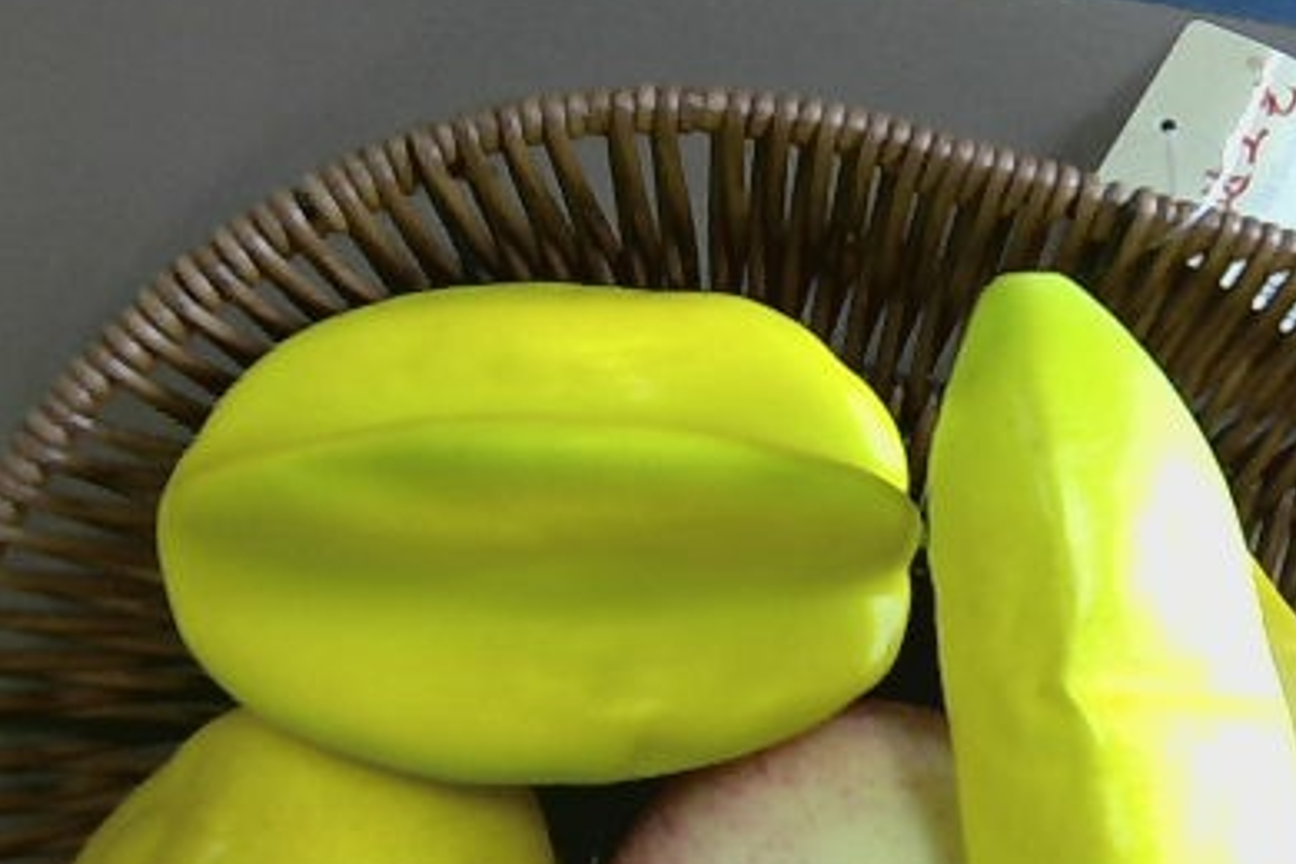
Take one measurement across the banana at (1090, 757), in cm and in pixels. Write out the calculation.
True span ≈ 3.7 cm
Edges: (957, 768), (1295, 742)
Span in the image = √((1295 - 957)² + (768 - 742)²) = 339 px
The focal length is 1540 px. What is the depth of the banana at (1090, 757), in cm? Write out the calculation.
Distance = focal length · true span / span in the image = 1540 · 3.7 / 339 = 16.8 cm
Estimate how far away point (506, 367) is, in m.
0.206
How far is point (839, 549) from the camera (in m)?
0.201
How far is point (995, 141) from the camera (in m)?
0.266
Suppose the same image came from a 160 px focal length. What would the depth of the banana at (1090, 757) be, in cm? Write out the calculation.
Distance = focal length · true span / span in the image = 160 · 3.7 / 339 = 1.7 cm
